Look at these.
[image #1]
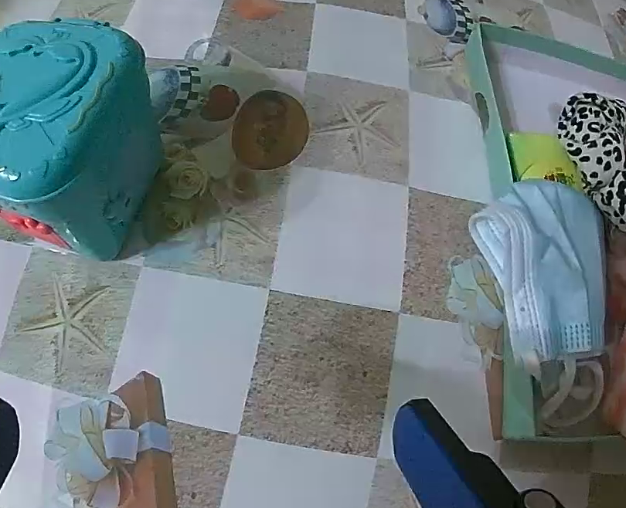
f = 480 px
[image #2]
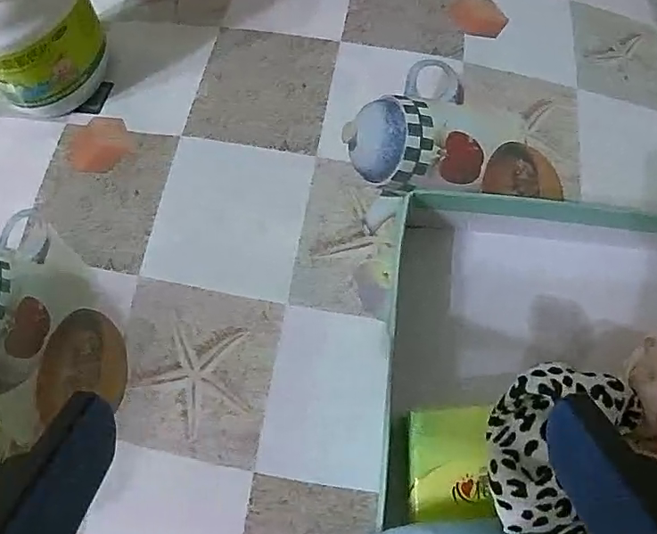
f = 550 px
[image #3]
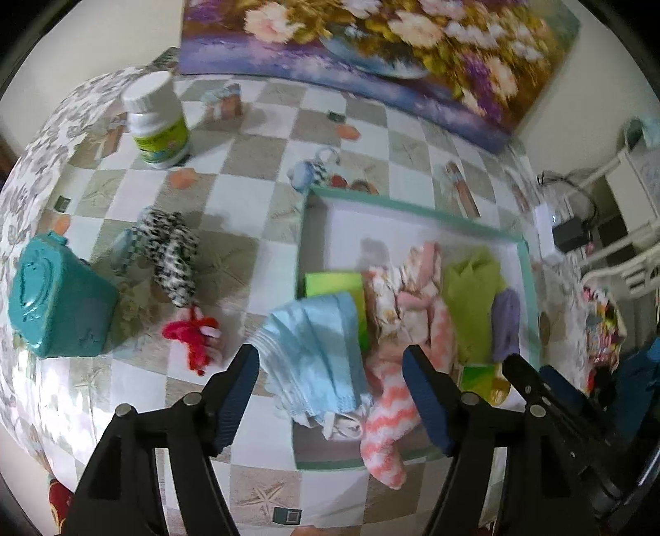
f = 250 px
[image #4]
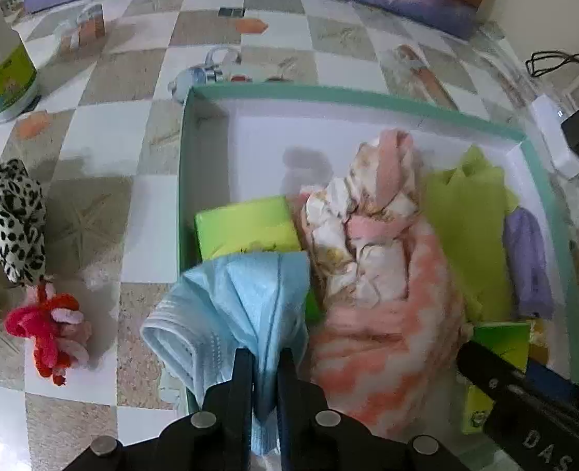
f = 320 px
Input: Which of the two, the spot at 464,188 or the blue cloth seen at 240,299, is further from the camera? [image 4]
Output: spot at 464,188
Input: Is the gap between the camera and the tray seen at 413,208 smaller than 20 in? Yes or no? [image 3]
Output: Yes
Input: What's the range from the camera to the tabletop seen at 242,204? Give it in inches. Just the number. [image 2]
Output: 9.0
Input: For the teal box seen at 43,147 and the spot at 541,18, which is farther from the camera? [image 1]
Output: spot at 541,18
